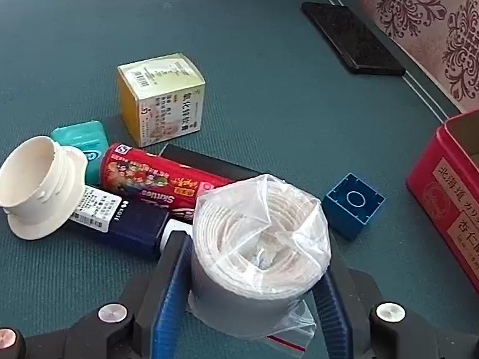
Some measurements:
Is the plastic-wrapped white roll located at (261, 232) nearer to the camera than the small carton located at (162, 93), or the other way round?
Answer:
It looks like the plastic-wrapped white roll is nearer.
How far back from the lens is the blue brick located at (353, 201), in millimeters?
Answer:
239 mm, roughly.
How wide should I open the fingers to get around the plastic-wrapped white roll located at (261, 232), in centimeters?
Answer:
Just about 3.5 cm.
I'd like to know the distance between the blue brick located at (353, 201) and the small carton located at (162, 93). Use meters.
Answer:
approx 0.144 m
